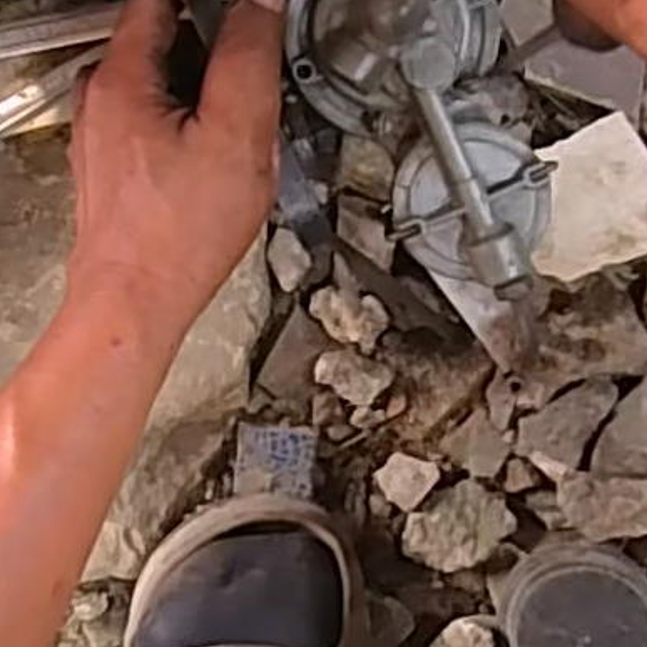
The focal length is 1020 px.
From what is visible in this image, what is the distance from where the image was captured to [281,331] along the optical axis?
50.5cm

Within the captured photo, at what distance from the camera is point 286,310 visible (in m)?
0.506

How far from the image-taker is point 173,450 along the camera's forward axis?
1.669ft

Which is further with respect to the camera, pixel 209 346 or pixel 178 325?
pixel 209 346

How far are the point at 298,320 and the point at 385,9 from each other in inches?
8.44

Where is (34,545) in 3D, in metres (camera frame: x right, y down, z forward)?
(-0.086, 0.066, 0.308)

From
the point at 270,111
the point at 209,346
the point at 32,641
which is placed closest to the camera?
the point at 32,641

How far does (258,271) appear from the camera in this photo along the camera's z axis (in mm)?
489

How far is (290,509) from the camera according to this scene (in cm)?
49.6

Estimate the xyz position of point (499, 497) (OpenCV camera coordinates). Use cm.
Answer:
(8.7, 8.5, 53.2)

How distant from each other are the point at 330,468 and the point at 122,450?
0.208 m

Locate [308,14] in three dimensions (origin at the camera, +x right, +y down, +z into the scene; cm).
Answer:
(-0.5, -11.3, 36.3)

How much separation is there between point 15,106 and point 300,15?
0.165 meters

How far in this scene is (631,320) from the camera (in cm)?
46.6

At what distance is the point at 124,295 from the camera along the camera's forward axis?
337mm

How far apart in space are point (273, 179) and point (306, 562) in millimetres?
205

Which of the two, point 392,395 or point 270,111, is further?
point 392,395

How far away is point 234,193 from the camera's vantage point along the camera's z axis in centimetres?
34.5

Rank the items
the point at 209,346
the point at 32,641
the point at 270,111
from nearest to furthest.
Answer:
the point at 32,641 → the point at 270,111 → the point at 209,346

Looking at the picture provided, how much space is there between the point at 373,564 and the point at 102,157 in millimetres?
273

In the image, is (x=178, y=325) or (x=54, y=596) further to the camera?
(x=178, y=325)

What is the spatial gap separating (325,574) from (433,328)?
0.126 metres

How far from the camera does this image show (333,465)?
0.530 metres
